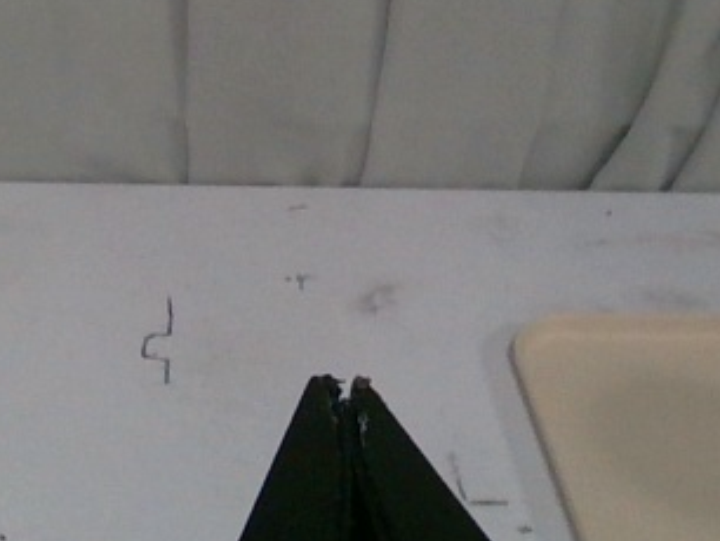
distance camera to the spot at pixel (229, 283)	55.0cm
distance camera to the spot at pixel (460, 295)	56.0cm
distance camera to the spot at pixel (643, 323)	54.3cm
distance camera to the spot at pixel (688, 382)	51.6cm
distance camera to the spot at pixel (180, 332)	50.7cm
